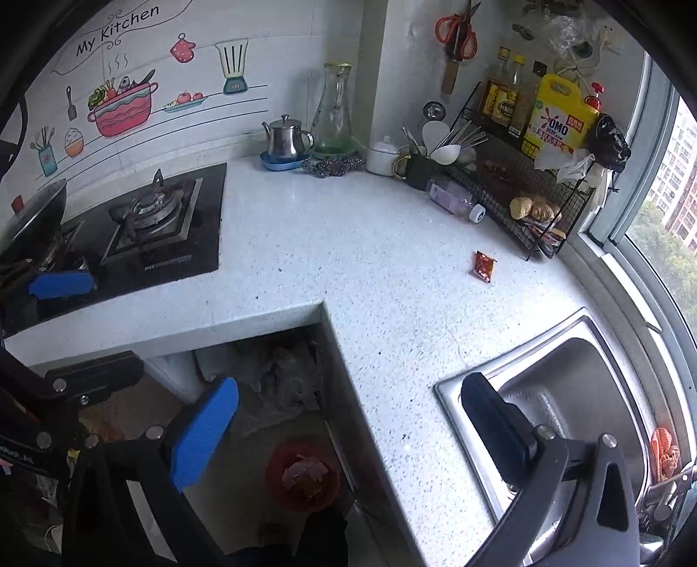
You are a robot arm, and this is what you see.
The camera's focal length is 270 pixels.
[INFO] 3D distance between the point at (424, 285) and the point at (462, 360) (mm): 126
[INFO] the point at (436, 340) camera depth (mm): 321
[INFO] the point at (462, 360) depth from viewpoint (mm): 306
[INFO] distance from the point at (524, 156) to the point at (436, 340) (mm): 548
[INFO] depth to the point at (524, 156) (mm): 490
[INFO] 3D dist the point at (166, 278) to the point at (268, 303) (mm): 183
[INFO] sensor-to-point at (285, 428) distance (mm): 943
